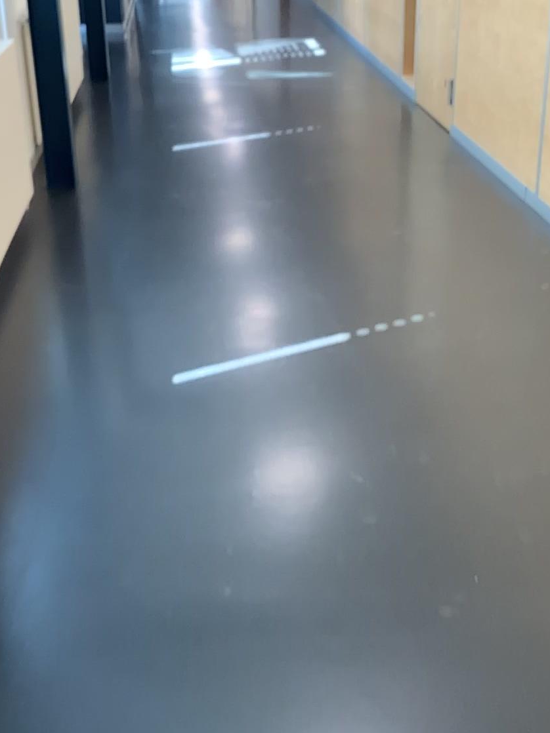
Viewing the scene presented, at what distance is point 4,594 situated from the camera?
2.48 metres

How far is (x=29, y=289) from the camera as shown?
14.0ft

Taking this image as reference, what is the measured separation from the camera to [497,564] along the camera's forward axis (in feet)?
8.41

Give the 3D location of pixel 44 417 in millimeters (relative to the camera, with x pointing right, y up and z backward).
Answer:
(-709, -156, -3260)

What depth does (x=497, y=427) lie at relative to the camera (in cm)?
319

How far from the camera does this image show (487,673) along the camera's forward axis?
2.22m

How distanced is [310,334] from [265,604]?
155cm

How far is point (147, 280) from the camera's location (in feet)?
14.4

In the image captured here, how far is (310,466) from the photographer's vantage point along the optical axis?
2.99m

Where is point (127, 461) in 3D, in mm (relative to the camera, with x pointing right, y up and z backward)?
(-418, -270, -3022)

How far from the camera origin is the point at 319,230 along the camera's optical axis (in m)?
4.96

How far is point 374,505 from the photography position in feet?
9.19

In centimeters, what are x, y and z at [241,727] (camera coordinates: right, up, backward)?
(-7, -70, -209)
